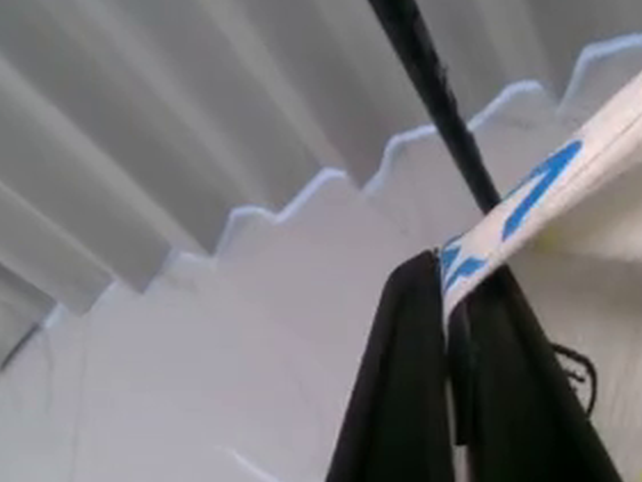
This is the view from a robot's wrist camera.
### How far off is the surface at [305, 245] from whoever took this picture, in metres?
1.479 m

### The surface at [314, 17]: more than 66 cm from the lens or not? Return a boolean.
true

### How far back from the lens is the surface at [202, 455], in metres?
1.299 m

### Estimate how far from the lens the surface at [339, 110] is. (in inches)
56.2 in

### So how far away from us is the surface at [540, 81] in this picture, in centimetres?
140.5 cm

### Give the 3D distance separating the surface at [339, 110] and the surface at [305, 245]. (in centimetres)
26.9 cm

